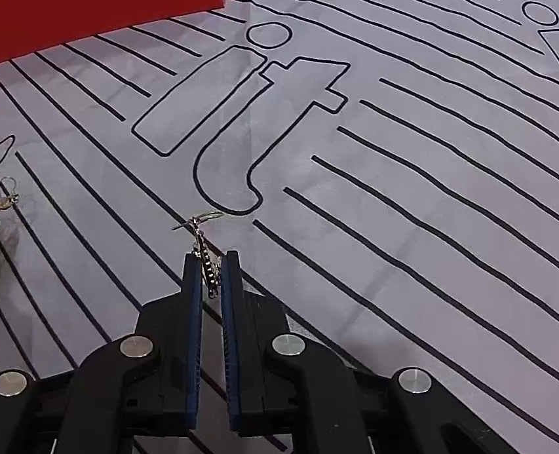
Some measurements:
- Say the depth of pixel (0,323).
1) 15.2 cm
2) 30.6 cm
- 1)
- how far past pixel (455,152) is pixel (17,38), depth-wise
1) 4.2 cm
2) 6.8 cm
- 2)
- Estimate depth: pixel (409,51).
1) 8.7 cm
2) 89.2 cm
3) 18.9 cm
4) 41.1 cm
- 3)
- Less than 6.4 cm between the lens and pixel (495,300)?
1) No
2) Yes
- 1)
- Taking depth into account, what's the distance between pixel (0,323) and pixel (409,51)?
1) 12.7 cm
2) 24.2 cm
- 2)
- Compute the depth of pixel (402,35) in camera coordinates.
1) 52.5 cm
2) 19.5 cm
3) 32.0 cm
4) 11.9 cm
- 2)
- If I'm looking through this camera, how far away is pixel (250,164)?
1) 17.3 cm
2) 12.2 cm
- 1)
